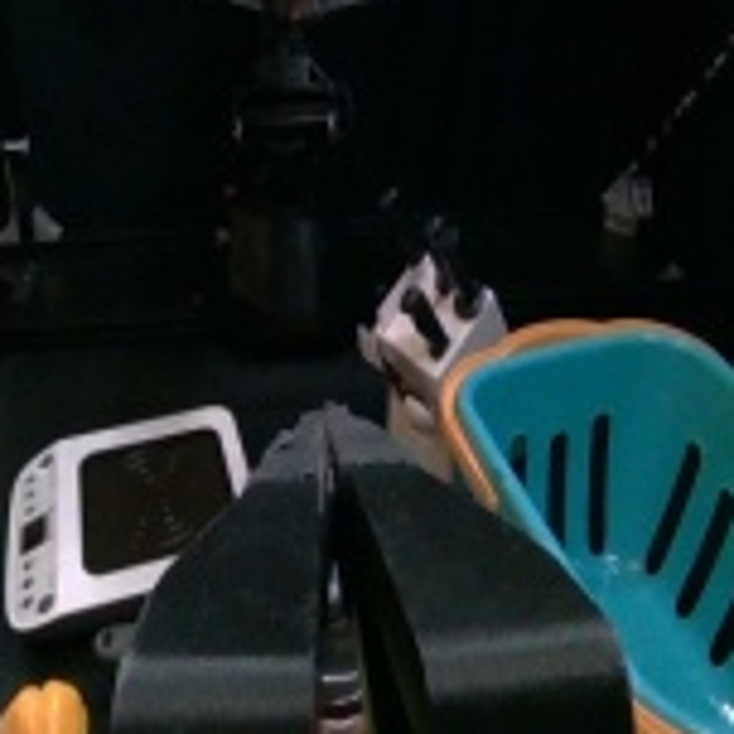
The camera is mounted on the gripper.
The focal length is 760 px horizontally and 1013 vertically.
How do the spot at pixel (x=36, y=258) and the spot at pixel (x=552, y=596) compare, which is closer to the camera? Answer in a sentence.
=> Of the two, the spot at pixel (x=36, y=258) and the spot at pixel (x=552, y=596), the one nearest the camera is the spot at pixel (x=552, y=596).
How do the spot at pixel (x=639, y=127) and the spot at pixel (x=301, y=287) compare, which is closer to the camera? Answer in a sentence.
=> Of the two, the spot at pixel (x=639, y=127) and the spot at pixel (x=301, y=287), the one nearest the camera is the spot at pixel (x=301, y=287).
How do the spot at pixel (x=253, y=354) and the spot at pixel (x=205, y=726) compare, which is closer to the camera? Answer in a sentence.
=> Of the two, the spot at pixel (x=253, y=354) and the spot at pixel (x=205, y=726), the one nearest the camera is the spot at pixel (x=205, y=726).
